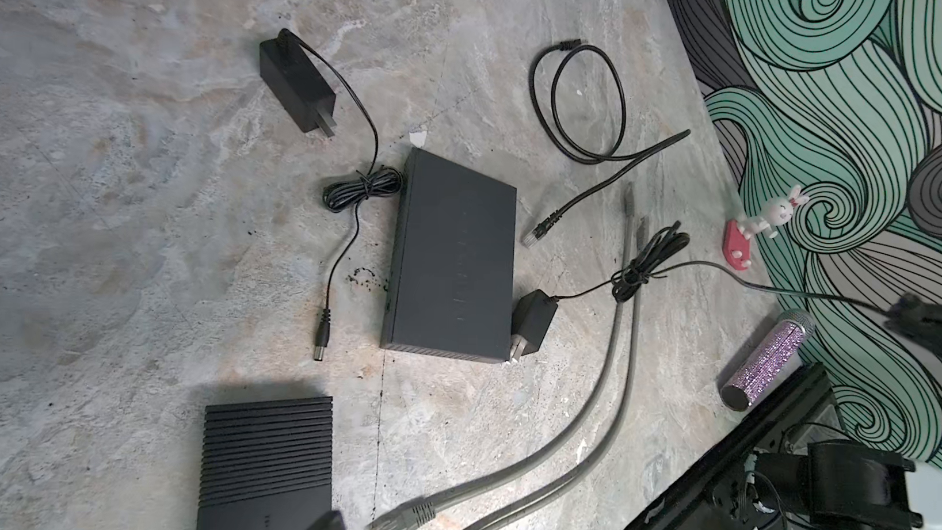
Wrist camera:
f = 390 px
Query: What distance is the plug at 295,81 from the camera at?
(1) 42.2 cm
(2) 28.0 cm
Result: 2
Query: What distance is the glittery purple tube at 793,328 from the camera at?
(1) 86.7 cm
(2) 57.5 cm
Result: 2
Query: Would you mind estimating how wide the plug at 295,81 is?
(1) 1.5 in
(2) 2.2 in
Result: 1
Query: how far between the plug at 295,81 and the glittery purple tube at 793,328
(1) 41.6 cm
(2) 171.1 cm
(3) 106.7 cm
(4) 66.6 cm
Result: 4
